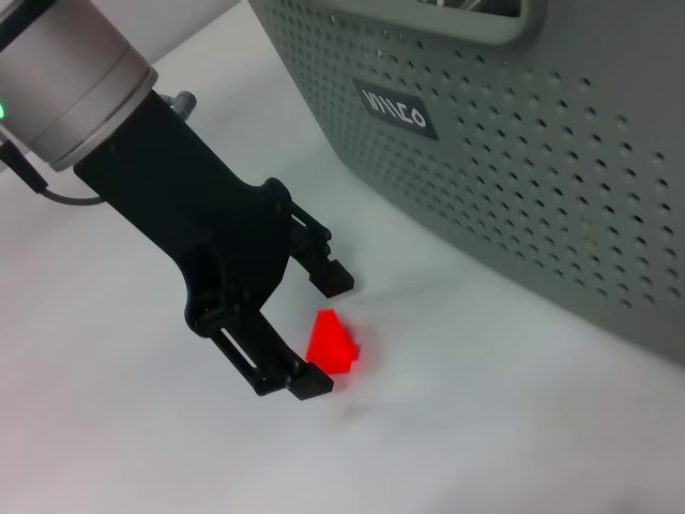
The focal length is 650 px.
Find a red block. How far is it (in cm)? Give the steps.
Location: (333, 343)
Edge pixels: (311, 337), (358, 349)
Span in pixels = √((358 − 311)² + (349 − 337)²) = 49 px
Actual span ≈ 2.5 cm
Distance = focal length × actual span ÷ span in pixels = 650 × 2.5 ÷ 49 = 33.2 cm
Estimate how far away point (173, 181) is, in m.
0.238
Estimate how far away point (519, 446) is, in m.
0.264
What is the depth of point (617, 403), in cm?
25.9
